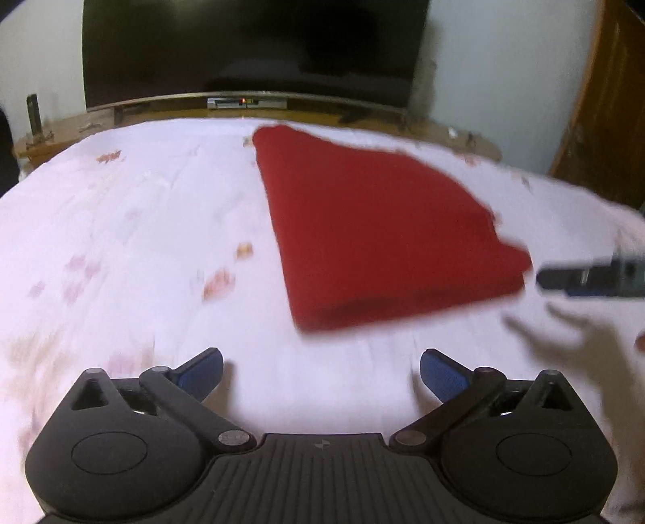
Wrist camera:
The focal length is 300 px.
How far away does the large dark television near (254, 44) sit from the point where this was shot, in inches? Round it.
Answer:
28 inches
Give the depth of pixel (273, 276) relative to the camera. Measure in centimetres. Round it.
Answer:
24 centimetres
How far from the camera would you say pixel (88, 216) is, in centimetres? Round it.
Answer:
25 centimetres
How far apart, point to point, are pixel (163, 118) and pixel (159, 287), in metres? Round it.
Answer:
0.91 metres
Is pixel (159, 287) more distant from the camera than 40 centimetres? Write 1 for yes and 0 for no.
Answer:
0
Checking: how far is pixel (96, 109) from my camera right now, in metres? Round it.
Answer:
0.74 metres
